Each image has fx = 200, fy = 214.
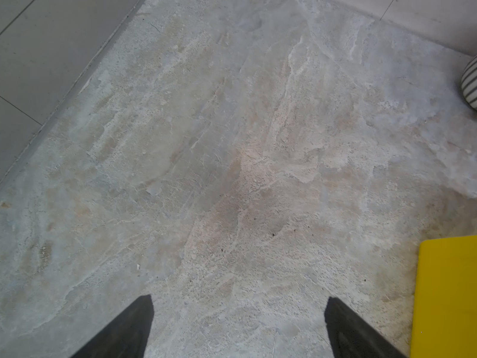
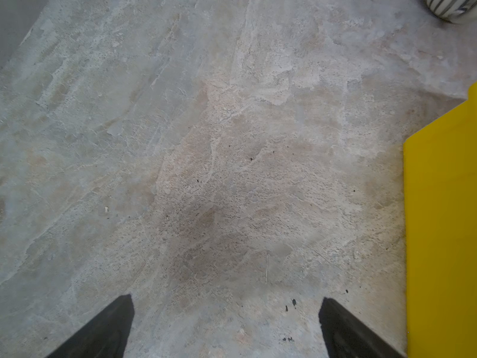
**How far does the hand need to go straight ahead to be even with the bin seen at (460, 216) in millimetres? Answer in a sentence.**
In the gripper's forward direction, the gap from the tips to the bin seen at (460, 216) measures 57 mm.

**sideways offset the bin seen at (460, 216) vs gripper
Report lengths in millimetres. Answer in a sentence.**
The left/right displacement of the bin seen at (460, 216) relative to the tool tip is 168 mm right.

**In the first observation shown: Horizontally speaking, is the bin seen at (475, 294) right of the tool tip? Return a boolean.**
True

